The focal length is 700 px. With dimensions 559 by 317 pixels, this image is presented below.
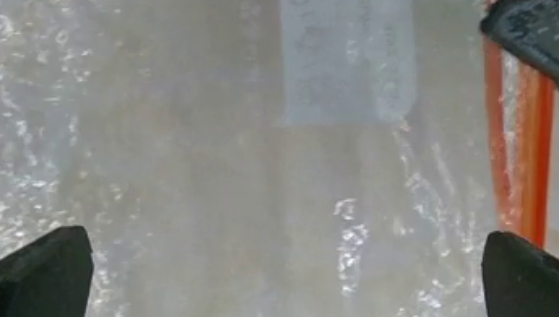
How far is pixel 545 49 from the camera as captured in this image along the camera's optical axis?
0.727ft

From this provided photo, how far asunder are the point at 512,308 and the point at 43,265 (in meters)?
0.085

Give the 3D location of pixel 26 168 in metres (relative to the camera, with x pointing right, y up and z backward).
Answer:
(-0.099, -0.004, -0.274)

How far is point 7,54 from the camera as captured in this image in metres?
0.268

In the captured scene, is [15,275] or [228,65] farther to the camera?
[228,65]

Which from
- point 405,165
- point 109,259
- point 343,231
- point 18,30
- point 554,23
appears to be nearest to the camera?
point 554,23

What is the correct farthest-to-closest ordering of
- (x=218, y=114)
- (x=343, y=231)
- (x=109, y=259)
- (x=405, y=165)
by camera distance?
(x=405, y=165) > (x=343, y=231) > (x=218, y=114) > (x=109, y=259)

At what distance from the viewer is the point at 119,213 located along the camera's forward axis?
296 millimetres

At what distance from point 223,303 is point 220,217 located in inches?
1.59

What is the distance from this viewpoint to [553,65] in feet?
0.729

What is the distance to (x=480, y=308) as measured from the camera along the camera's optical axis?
16.82 inches

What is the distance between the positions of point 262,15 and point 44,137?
0.117 metres

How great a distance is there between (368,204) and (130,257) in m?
0.134

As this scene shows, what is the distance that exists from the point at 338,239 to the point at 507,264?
0.765 ft

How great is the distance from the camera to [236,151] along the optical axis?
1.073 feet

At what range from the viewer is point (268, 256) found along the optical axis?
0.340 m

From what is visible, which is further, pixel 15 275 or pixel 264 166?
pixel 264 166

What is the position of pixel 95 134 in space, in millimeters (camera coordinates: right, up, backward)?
(-76, 10, -289)

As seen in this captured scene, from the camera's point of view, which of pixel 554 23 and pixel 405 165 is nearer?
pixel 554 23

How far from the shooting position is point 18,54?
27.0cm

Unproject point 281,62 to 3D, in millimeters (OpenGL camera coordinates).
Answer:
(1, 46, -338)

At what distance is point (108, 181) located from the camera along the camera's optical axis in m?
0.293
